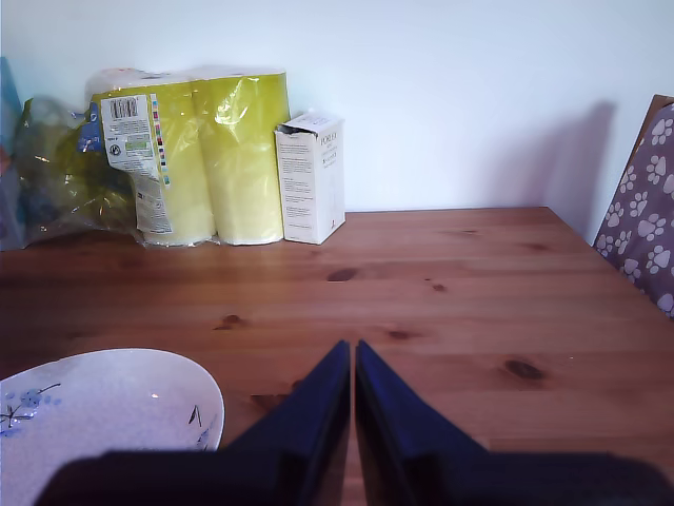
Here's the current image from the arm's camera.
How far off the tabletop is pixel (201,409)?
Roughly 3 cm.
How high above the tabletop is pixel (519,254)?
Roughly 0 cm.
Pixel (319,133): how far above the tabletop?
Roughly 16 cm.
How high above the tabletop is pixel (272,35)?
Roughly 27 cm.
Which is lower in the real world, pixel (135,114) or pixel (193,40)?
Pixel (135,114).
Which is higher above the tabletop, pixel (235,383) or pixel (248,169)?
Pixel (248,169).
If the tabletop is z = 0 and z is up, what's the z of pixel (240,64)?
Roughly 23 cm.
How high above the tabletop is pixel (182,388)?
Roughly 3 cm.
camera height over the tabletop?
Roughly 25 cm.
